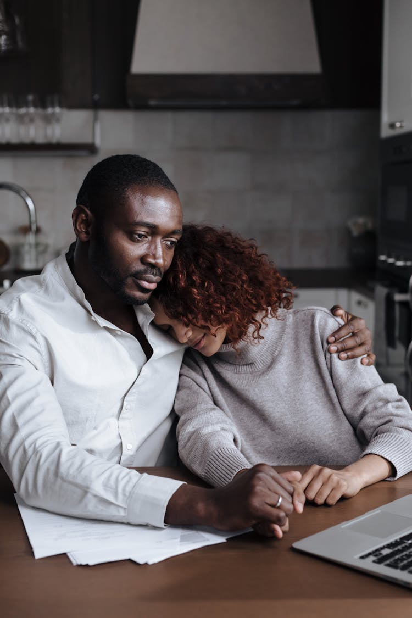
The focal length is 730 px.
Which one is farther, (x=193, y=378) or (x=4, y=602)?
(x=193, y=378)

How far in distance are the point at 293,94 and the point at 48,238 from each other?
1451 millimetres

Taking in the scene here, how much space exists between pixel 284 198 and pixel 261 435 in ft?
8.38

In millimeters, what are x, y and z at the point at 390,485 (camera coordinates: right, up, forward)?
(314, -300, 1240)

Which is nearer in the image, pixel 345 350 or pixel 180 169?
pixel 345 350

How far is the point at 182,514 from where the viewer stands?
1.04 meters

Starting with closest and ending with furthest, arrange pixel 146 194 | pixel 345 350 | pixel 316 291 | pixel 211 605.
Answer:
pixel 211 605 → pixel 146 194 → pixel 345 350 → pixel 316 291

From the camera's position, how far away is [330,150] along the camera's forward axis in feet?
12.8

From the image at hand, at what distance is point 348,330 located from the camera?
1.53 metres

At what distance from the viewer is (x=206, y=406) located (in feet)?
4.75

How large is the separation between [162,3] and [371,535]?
299 cm

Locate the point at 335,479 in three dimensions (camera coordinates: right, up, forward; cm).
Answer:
(21, -27, 116)

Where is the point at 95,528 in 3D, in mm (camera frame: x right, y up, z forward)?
(-159, -317, 1054)

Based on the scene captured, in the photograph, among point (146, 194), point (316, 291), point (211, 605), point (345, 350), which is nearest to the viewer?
point (211, 605)

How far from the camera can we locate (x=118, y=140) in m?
3.81

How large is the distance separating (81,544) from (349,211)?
3.22 meters

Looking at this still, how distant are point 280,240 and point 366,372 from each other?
2498 millimetres

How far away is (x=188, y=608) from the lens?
33.3 inches

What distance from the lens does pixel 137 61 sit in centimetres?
343

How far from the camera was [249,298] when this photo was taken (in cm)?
144

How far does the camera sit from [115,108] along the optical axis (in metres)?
3.77

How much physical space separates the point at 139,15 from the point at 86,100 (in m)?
0.54

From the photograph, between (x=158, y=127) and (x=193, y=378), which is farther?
(x=158, y=127)
